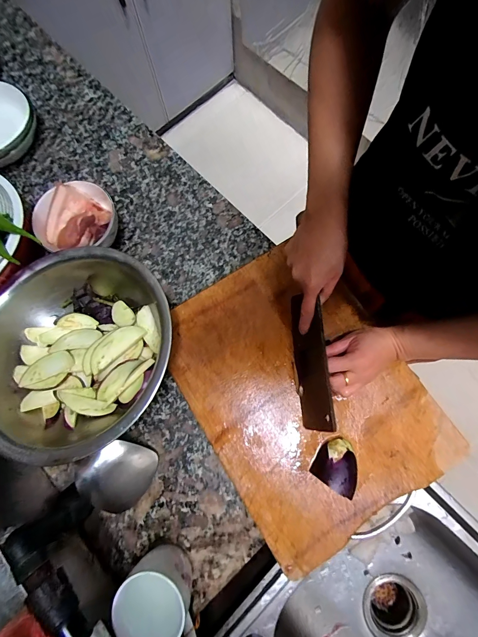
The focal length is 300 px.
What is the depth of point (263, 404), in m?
0.43
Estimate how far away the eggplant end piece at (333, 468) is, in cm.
40.1
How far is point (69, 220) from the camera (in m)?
0.45
